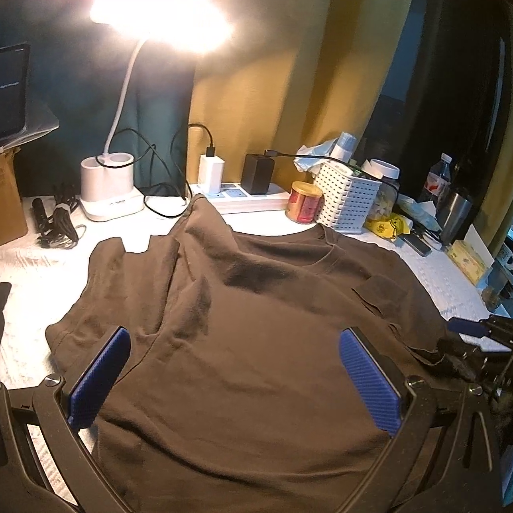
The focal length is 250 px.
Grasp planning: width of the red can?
2.3 inches.
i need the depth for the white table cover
8.7 inches.
